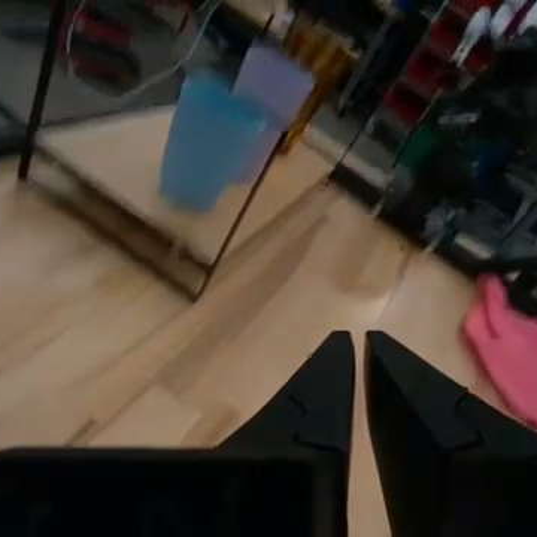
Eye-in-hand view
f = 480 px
For the arm to point straight at the thin black metal bar near [51, 45], its up/down shift in the gripper's own frame is 10cm up.
